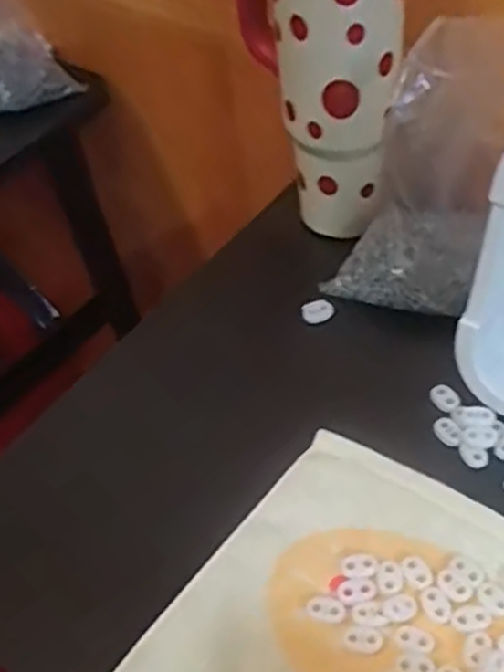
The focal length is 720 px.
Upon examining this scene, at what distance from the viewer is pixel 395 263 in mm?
540

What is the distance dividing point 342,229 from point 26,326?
1.613 feet

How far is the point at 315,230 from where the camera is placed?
650 mm

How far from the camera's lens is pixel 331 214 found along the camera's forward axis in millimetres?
619

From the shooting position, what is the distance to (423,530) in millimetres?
415

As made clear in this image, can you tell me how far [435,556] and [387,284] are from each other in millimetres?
211

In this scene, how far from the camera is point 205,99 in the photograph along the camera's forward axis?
1052 millimetres

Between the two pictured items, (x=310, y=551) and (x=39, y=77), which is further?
(x=39, y=77)

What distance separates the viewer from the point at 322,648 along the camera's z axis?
0.369 m

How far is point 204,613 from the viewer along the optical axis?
39.7cm

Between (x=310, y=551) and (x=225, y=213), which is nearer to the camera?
(x=310, y=551)

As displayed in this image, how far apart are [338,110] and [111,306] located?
45.7 centimetres

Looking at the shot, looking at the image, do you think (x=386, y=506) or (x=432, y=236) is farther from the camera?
(x=432, y=236)

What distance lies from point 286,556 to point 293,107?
0.323m

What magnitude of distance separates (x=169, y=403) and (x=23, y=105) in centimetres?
34.6

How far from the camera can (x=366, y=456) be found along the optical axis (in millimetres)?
456

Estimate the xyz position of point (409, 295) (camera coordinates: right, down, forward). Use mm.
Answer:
(116, -27, 532)

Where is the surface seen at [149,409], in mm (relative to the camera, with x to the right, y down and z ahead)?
(-93, 72, 687)

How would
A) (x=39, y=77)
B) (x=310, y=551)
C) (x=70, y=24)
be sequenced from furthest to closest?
(x=70, y=24) → (x=39, y=77) → (x=310, y=551)

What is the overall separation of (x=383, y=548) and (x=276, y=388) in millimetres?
316

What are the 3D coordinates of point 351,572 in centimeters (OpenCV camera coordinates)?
(5.7, 13.6, 39.6)

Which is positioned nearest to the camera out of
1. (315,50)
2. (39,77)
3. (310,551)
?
(310,551)

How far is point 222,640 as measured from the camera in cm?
38.6
